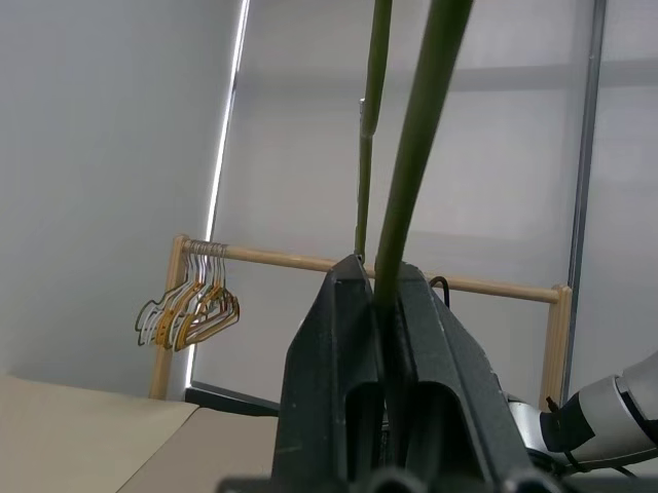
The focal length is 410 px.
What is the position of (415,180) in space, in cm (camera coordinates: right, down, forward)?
(1.3, -1.0, 6.1)

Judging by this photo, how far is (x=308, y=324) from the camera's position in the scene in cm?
7.0

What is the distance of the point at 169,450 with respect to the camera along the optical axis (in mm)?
605

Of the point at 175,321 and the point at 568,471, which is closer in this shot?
the point at 568,471

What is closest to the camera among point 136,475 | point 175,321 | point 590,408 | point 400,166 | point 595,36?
point 400,166

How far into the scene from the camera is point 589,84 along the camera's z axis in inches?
45.81

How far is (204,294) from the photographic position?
794 millimetres

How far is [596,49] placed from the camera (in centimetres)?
115.8

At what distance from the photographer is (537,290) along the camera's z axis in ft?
2.558

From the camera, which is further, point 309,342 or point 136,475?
point 136,475

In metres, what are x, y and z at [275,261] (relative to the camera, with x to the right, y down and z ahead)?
(-0.114, 0.026, 0.838)

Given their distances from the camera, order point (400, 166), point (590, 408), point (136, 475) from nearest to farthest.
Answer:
point (400, 166) < point (590, 408) < point (136, 475)

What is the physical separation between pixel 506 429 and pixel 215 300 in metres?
0.834

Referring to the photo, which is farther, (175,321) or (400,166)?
(175,321)

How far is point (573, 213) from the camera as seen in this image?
117.3 centimetres

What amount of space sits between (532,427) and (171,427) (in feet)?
1.847

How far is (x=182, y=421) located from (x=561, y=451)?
23.65 inches

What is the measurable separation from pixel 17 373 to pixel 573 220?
1.429 m

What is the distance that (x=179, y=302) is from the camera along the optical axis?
0.761 m

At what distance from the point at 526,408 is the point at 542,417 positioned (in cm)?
1.7

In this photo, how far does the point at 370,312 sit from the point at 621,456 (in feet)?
1.376

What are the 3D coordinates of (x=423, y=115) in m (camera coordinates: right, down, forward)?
(0.013, -0.019, 0.056)

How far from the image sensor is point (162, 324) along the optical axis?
0.703 meters
